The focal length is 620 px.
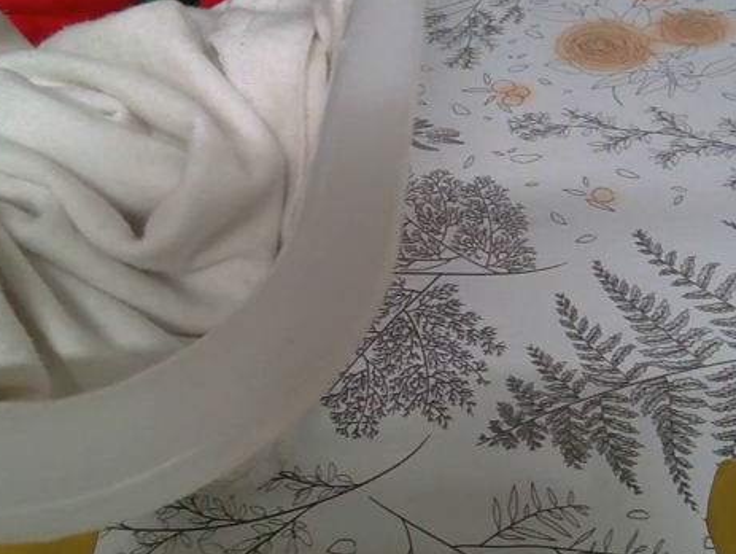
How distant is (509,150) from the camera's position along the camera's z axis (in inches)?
9.11

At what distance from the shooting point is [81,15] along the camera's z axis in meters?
0.183

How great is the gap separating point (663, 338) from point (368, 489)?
9.4 cm

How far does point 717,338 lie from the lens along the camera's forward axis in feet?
0.566

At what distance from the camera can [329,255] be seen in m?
0.075

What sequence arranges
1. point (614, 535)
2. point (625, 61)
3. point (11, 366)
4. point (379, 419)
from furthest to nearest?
point (625, 61) → point (379, 419) → point (614, 535) → point (11, 366)

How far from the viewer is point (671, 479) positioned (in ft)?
0.495

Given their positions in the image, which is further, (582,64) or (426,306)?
(582,64)

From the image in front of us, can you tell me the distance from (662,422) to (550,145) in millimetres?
113

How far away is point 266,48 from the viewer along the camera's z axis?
130 millimetres

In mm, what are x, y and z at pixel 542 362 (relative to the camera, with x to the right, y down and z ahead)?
(50, 24, 175)

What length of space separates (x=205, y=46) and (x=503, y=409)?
0.385ft

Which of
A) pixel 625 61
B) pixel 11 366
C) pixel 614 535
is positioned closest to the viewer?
pixel 11 366

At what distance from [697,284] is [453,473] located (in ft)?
0.312

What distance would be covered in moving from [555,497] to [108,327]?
4.37 inches

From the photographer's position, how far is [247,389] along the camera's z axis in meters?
0.066

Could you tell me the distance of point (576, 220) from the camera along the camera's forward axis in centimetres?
20.6

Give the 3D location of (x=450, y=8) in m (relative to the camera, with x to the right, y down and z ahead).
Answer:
(0.041, -0.132, 0.300)

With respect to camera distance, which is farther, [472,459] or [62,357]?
[472,459]

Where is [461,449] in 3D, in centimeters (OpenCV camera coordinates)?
(2.5, 4.5, 16.3)

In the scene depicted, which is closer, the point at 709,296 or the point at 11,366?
the point at 11,366

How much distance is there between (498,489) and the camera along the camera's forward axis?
0.155m
